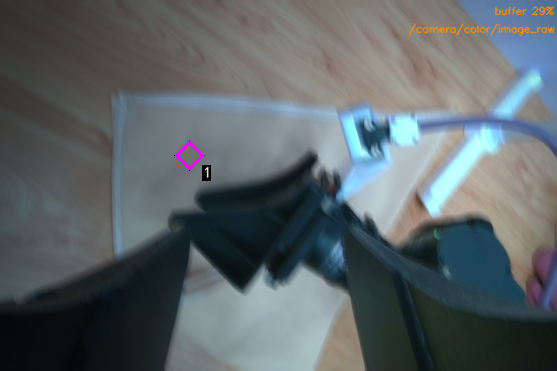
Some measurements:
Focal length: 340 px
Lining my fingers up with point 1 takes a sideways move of 7.8 cm to the left.
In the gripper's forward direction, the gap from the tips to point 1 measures 15.6 cm.
